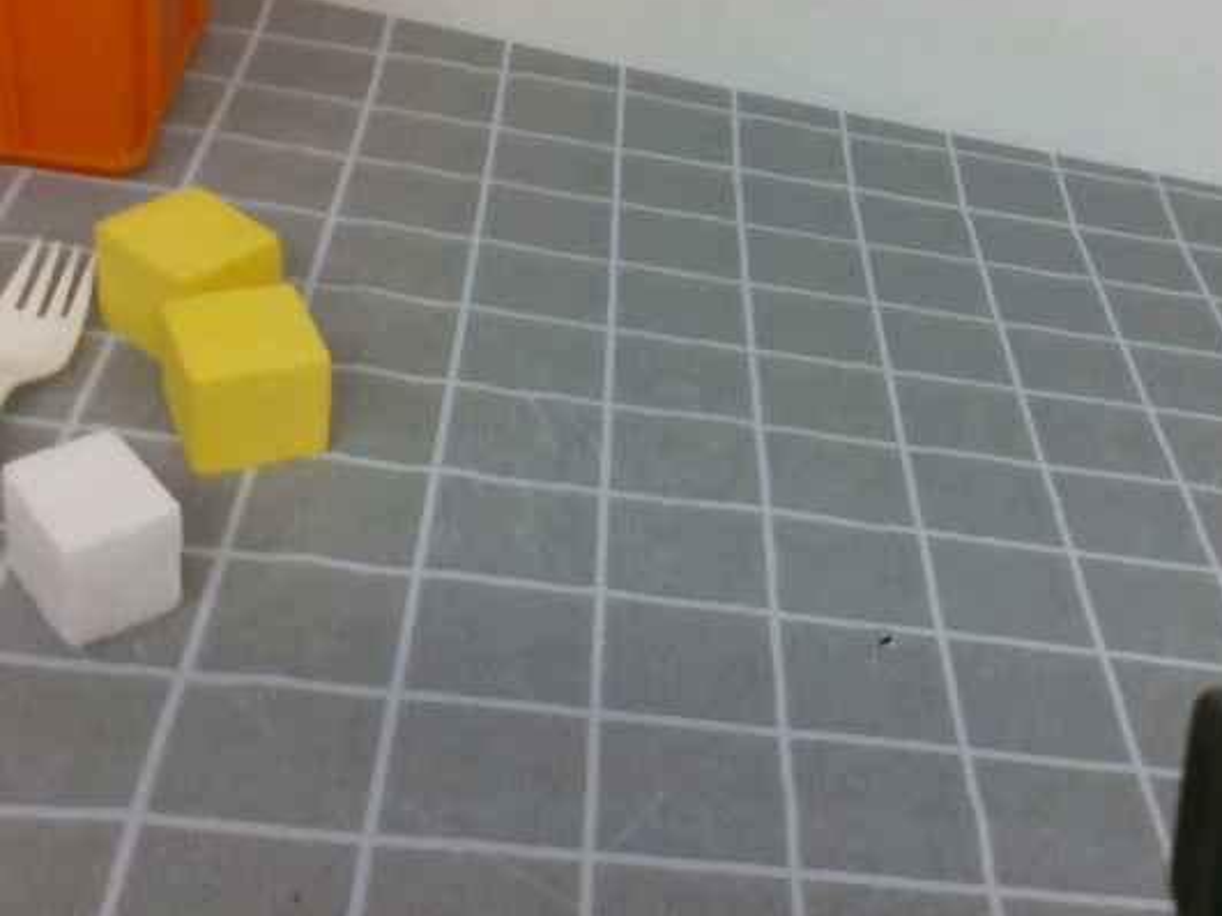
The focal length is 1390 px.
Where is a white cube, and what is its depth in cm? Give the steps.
Location: (95, 525)
Opposite edges: (65, 445), (126, 628)
Size in pixels = sqrt((126 - 65)^2 + (628 - 445)^2) = 193 px
True size ≈ 4.5 cm
Distance = focal length * true size / size in pixels = 1390 * 4.5 / 193 = 32.4 cm
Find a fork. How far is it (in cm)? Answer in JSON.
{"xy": [37, 327], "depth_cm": 39.2}
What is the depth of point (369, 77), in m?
0.546
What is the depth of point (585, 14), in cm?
58.7
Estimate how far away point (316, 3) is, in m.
0.580
